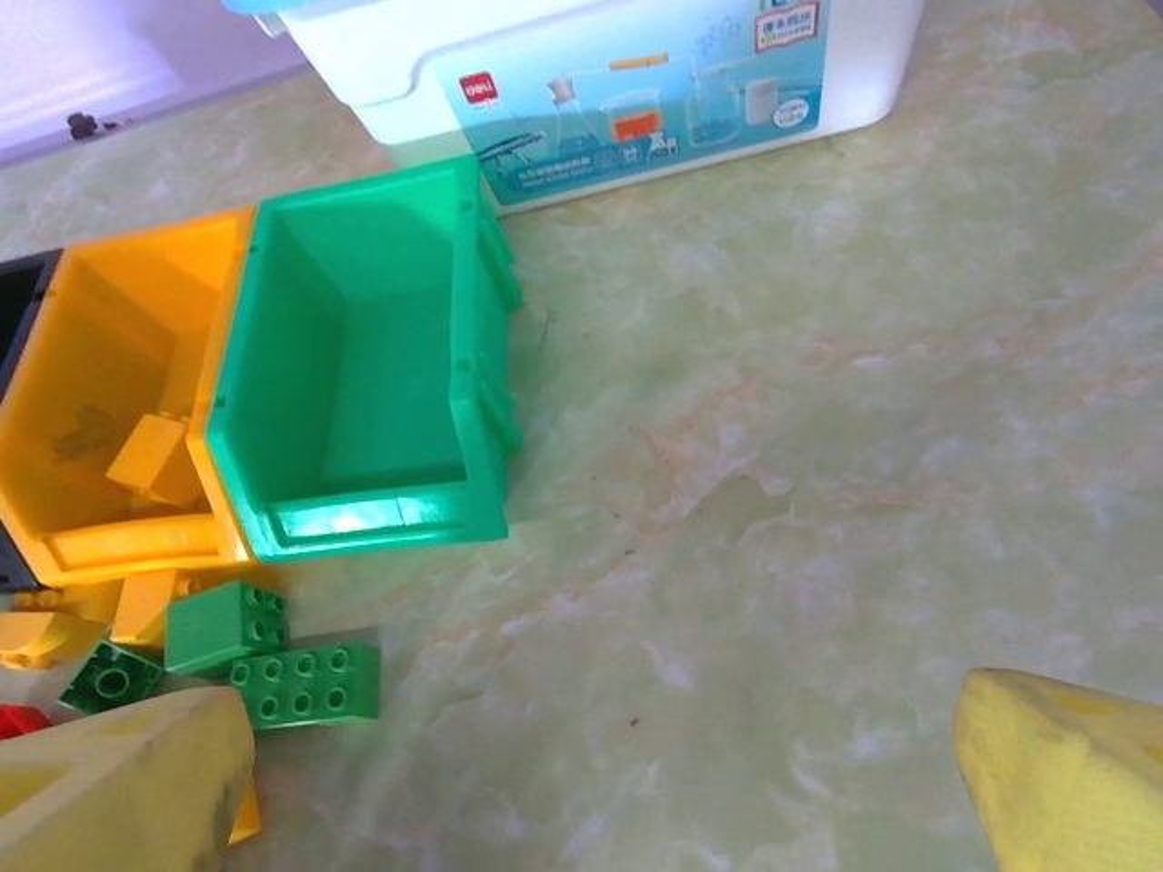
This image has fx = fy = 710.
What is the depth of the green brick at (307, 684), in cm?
30.2
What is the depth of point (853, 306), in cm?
35.0
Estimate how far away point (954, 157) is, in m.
0.38
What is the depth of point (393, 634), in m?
0.33
